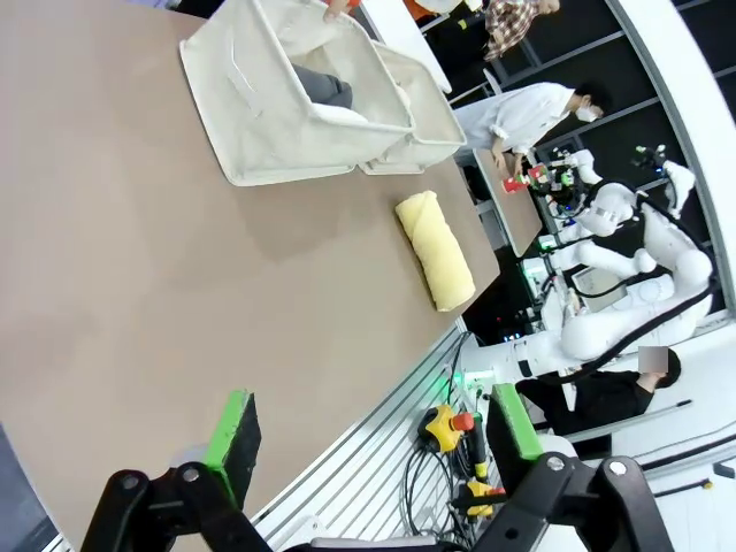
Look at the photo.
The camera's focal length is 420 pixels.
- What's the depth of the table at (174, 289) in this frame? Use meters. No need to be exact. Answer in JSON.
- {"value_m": 0.35}
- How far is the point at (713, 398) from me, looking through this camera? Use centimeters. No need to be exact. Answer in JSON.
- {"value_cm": 248}
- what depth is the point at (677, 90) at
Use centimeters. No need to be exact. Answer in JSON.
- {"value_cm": 282}
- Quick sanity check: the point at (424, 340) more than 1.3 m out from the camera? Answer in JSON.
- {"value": false}
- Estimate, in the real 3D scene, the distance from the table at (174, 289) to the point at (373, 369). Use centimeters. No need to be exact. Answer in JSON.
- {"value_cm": 29}
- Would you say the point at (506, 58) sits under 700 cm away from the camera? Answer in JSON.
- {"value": true}
